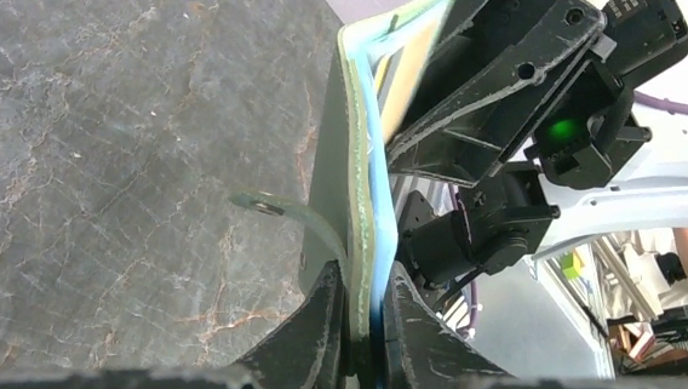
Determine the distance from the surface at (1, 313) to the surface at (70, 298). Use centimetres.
Approximately 3.2 cm.
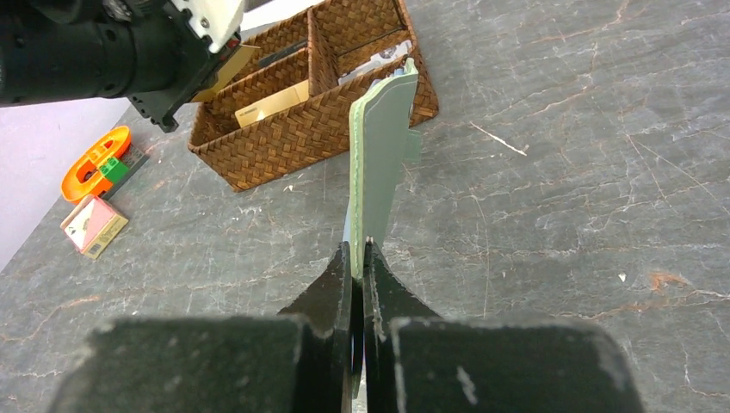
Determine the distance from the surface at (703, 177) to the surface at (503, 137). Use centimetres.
Approximately 14.2 cm.
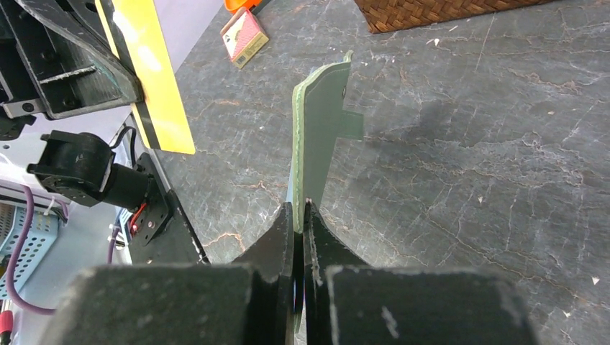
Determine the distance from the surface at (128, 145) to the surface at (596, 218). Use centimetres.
Approximately 71.1 cm.
